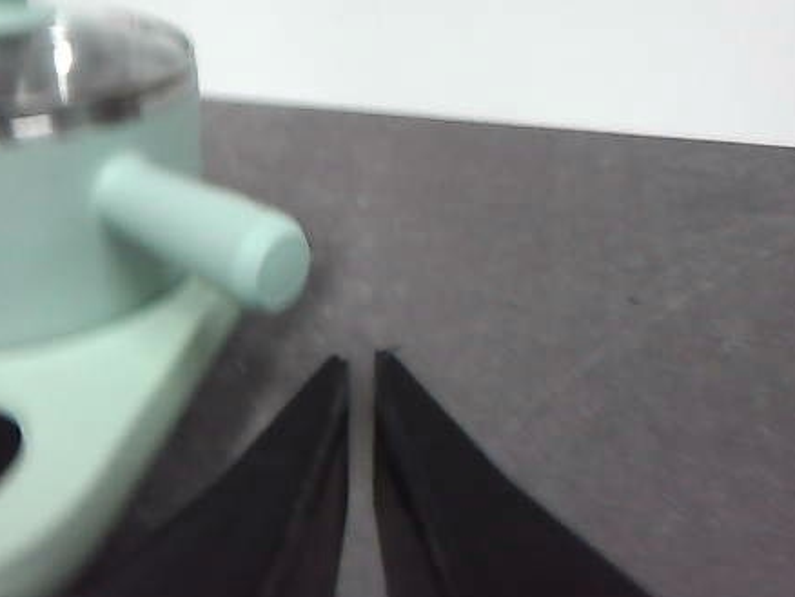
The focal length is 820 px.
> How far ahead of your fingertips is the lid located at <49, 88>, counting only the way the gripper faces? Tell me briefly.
Approximately 7.0 inches.
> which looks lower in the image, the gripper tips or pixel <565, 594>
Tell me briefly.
In the image, pixel <565, 594> appears lower than the gripper tips.
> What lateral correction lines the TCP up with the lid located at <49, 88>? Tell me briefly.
It's 4.3 inches left.
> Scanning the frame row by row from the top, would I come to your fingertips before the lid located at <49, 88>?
No.
